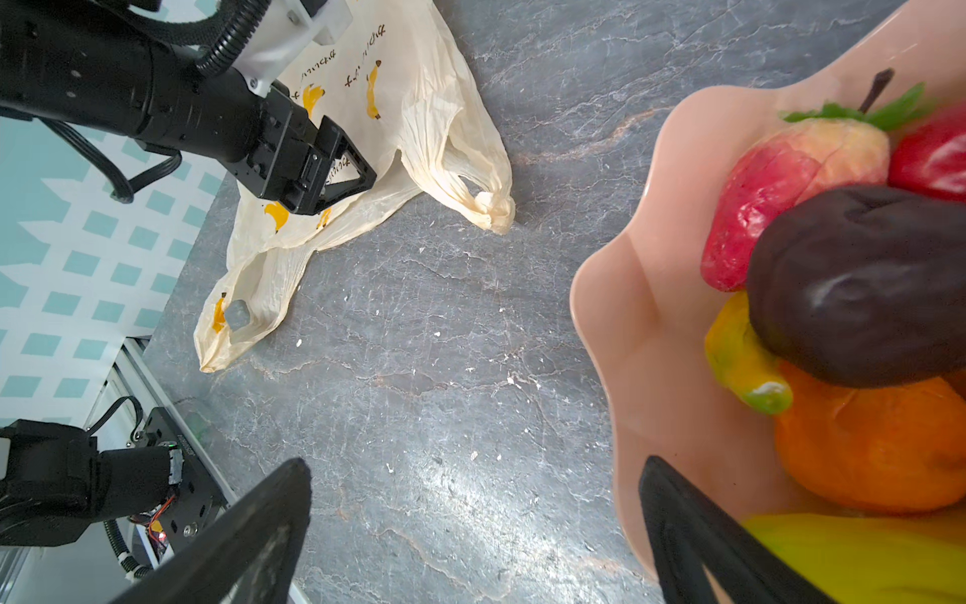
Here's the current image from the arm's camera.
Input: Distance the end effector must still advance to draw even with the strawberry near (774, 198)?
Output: Roughly 7.7 cm ahead of the tips.
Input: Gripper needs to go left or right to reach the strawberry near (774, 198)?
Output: Right.
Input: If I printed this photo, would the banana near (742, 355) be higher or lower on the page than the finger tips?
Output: The banana near (742, 355) is higher in the photo.
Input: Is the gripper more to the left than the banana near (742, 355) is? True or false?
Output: True.
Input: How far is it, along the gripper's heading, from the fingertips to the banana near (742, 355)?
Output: 5.2 cm forward.
